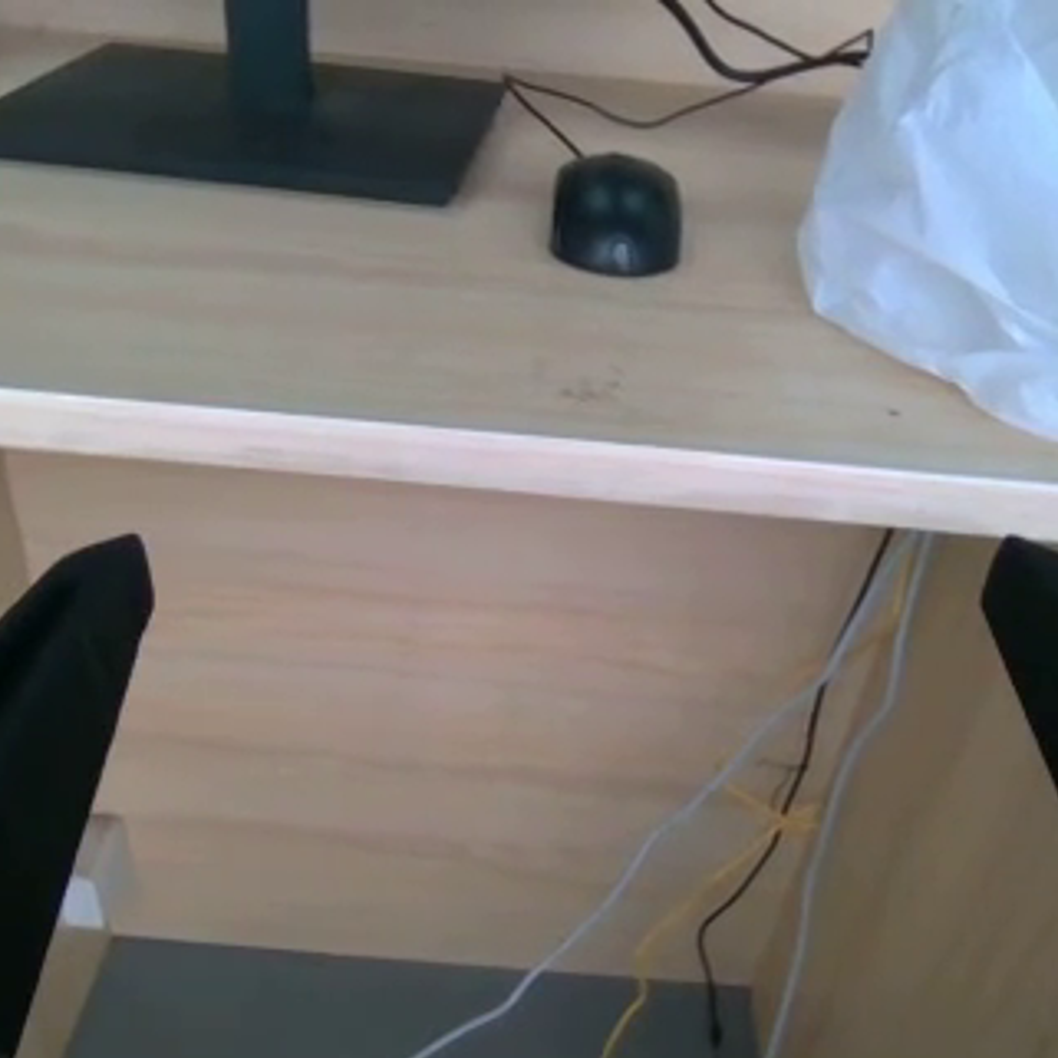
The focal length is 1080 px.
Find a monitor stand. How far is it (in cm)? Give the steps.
Location: (245, 117)
Endpoints: (54, 70), (493, 117)
Apparent size = √((493 − 54)² + (117 − 70)²) = 442 px
Physical size ≈ 21.6 cm
Depth = focal length × physical size / apparent size = 1080 × 21.6 / 442 = 52.8 cm
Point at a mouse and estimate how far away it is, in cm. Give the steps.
Location: (617, 196)
Endpoints: (555, 215), (680, 215)
Apparent size = 680 − 555 = 125 px
Physical size ≈ 4.7 cm
Depth = focal length × physical size / apparent size = 1080 × 4.7 / 125 = 40.6 cm
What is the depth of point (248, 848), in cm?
106.5
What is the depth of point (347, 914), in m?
1.116
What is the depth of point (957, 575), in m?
0.734
